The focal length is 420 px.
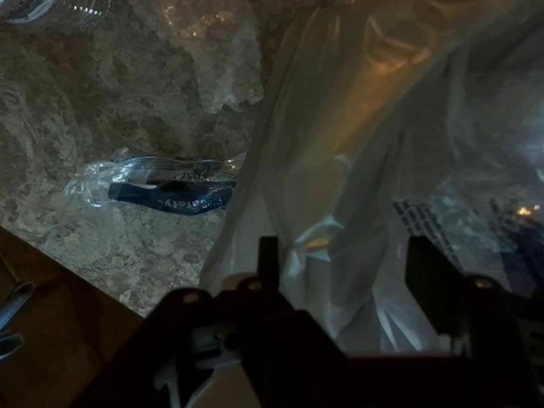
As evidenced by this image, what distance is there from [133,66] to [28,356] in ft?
3.36

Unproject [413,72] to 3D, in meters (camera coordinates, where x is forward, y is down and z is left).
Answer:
(0.115, -0.036, -0.039)

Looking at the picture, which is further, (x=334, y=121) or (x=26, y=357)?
(x=26, y=357)

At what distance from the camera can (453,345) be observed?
129 millimetres

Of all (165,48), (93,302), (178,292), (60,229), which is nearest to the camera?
(178,292)

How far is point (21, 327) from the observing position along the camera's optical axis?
3.465 ft

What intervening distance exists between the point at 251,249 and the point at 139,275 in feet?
1.00

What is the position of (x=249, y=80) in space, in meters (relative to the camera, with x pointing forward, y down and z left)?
(0.324, -0.096, 0.017)

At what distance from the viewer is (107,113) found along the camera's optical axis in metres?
0.38

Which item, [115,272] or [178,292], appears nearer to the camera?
[178,292]

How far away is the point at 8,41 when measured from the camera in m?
0.36

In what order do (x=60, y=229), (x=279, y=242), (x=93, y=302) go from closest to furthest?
(x=279, y=242)
(x=60, y=229)
(x=93, y=302)

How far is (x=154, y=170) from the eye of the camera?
0.38 m

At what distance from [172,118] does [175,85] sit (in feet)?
0.10

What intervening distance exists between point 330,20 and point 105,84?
277 millimetres

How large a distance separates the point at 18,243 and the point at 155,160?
0.70 metres

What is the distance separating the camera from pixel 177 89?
0.38 metres

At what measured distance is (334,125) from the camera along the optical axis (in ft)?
0.42

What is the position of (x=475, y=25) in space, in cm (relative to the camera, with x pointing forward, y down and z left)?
(11.3, -4.8, -5.5)

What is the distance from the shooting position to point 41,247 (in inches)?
17.02

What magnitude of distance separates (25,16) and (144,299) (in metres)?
0.30

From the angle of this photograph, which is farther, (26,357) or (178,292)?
(26,357)

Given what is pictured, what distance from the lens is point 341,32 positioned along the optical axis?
5.78 inches
